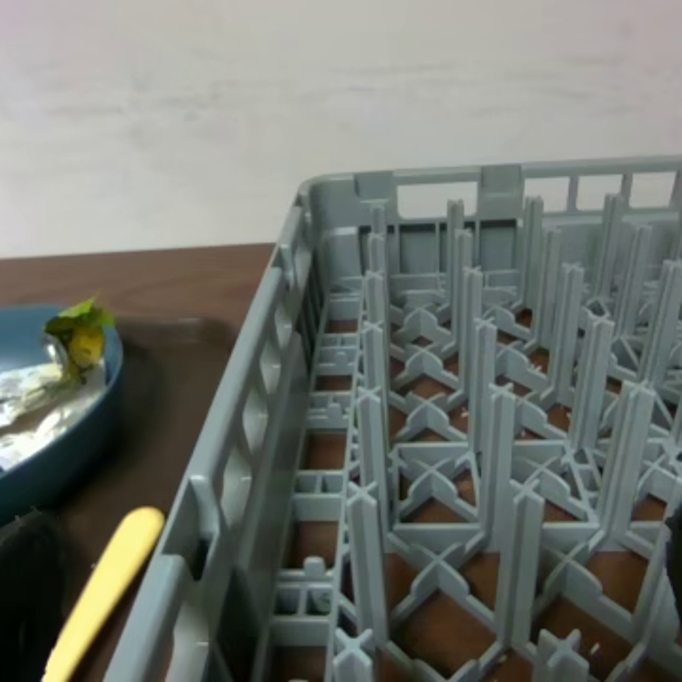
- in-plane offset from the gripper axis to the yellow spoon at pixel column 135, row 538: 4.2 inches left, then 5.5 inches down.
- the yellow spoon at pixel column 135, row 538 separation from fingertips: 9.3 inches.
